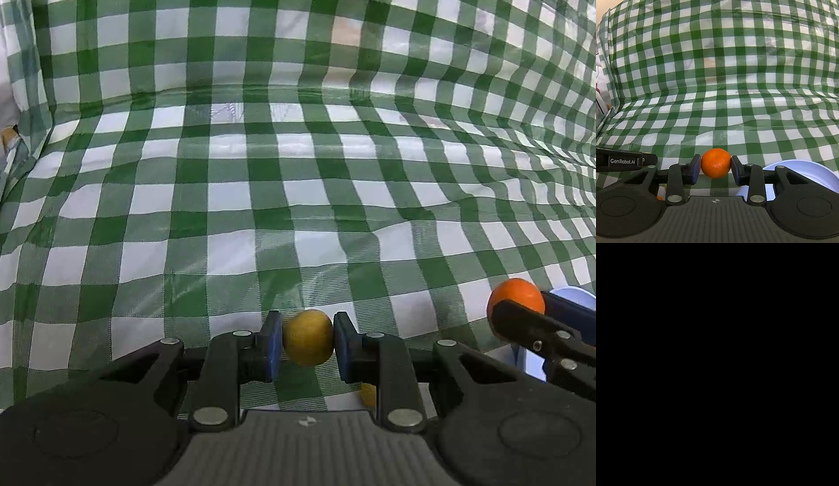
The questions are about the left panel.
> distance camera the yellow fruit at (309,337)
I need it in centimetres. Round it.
13 centimetres.
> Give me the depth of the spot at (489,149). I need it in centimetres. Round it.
34 centimetres.
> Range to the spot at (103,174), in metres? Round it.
0.24 metres.
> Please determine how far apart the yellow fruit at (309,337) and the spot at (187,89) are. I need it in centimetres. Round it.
29 centimetres.
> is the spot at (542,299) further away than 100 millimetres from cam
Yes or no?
Yes.
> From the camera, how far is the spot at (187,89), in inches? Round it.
12 inches.
